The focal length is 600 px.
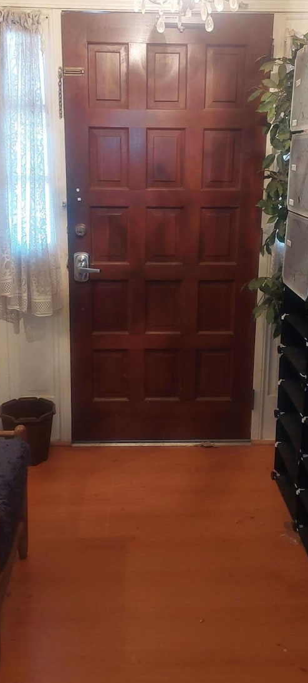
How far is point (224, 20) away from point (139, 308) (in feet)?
4.79

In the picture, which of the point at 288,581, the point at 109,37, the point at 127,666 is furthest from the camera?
the point at 109,37

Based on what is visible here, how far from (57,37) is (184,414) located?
202cm

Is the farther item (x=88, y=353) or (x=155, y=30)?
(x=88, y=353)

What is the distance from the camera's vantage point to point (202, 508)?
2.80 m

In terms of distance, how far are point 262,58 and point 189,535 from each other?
7.24 ft

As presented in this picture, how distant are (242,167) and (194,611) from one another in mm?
1987

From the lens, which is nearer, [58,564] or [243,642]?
[243,642]

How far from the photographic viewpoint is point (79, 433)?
3352 mm

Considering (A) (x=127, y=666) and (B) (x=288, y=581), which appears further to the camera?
(B) (x=288, y=581)

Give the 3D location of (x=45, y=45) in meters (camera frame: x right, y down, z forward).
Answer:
(-0.51, -1.39, 2.77)

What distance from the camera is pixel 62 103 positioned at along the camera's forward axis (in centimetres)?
286

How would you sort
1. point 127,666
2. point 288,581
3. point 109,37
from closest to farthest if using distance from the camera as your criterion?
1. point 127,666
2. point 288,581
3. point 109,37

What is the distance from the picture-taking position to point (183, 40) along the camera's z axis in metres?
2.79

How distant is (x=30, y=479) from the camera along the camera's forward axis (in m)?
3.05

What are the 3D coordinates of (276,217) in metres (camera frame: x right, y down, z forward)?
(0.57, -0.58, 2.77)

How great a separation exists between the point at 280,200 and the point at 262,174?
12.1 inches

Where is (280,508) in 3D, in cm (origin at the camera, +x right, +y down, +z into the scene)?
(58, 76, 280)

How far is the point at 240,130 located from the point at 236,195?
32 centimetres

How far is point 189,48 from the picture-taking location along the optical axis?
2.80 metres

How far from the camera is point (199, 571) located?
2401mm

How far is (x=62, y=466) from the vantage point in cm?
316

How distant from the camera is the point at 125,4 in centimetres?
274
